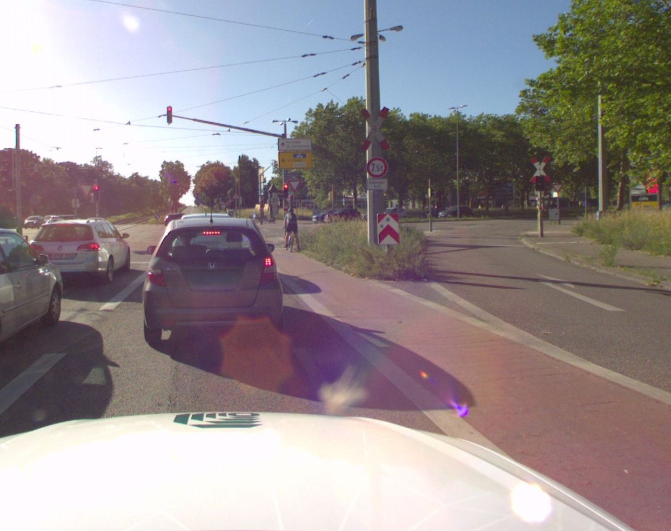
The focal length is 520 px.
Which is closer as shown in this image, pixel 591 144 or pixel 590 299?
pixel 590 299

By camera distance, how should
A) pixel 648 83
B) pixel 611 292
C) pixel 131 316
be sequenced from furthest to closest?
pixel 648 83, pixel 611 292, pixel 131 316

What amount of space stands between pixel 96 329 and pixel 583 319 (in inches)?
272

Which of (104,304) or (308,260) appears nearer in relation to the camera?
(104,304)

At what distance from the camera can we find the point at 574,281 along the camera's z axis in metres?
13.1

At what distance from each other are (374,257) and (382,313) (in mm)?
5276

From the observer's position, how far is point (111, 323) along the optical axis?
22.9 ft

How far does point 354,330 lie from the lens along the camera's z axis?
7.17m

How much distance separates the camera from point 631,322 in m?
8.57

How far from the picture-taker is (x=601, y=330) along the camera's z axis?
789 centimetres

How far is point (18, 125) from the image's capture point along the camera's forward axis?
12503mm

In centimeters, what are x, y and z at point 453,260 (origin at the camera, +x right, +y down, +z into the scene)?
(337, -21, 1773)

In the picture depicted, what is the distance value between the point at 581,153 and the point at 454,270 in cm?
3317

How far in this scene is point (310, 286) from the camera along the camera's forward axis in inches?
448

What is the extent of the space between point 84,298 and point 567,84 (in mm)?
20905

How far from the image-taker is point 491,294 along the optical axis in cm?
1077

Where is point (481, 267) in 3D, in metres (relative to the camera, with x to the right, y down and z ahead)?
(3.68, 0.00, 15.64)

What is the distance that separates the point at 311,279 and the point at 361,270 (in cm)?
148

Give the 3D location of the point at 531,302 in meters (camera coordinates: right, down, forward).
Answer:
(3.11, 0.56, 10.00)

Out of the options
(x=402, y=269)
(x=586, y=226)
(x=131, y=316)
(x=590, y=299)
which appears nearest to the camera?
(x=131, y=316)

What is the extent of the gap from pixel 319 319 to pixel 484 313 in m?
2.61

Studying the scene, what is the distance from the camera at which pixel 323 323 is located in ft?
24.8
